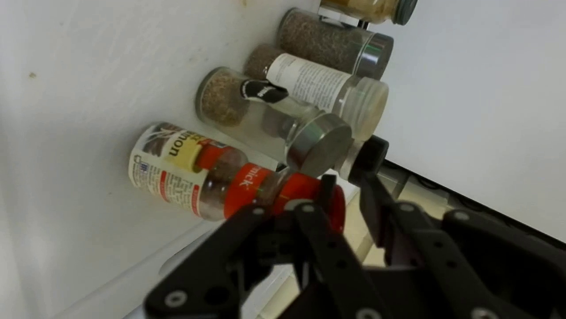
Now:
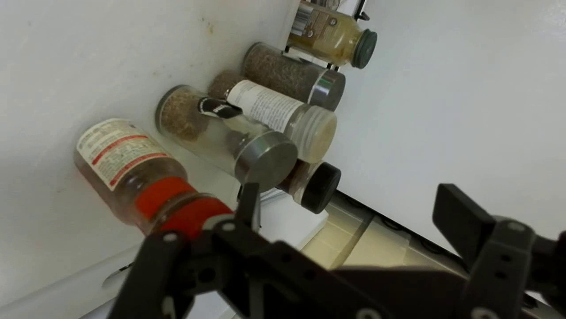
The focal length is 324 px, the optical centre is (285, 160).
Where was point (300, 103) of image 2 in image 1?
[348, 76]
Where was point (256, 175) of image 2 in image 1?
[310, 163]
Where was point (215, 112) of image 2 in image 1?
[260, 97]
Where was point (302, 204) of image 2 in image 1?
[349, 179]
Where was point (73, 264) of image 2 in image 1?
[131, 258]
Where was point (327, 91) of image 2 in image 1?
[376, 59]
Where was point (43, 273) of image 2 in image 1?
[105, 269]
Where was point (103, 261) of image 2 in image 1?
[158, 250]
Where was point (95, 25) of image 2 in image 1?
[128, 15]
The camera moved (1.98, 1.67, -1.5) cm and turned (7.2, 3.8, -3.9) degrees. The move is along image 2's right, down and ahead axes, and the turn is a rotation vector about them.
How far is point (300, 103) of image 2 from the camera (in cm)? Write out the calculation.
In image 1: (348, 76)
Lens distortion: small
With the camera's turn undone = (348, 76) rotated by (-7.2, -3.8, 3.9) degrees = (329, 123)
Parallax in x = 329 − 300 = 29 px
Pixels from centre = 329 − 285 = 44 px
Depth = (focal length × move right − pixels from centre × move ahead) ÷ parallax = (324 × 1.98 − 44 × (-1.5)) ÷ 29 = (641.52 − (-66)) ÷ 29 = 707.52 ÷ 29 = 24.4 cm
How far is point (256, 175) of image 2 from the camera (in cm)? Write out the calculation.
In image 1: (310, 163)
Lens distortion: small
With the camera's turn undone = (310, 163) rotated by (-7.2, -3.8, 3.9) degrees = (287, 205)
Parallax in x = 287 − 256 = 31 px
Pixels from centre = 287 − 285 = 2 px
Depth = (focal length × move right − pixels from centre × move ahead) ÷ parallax = (324 × 1.98 − 2 × (-1.5)) ÷ 31 = (641.52 − (-3)) ÷ 31 = 644.52 ÷ 31 = 20.8 cm
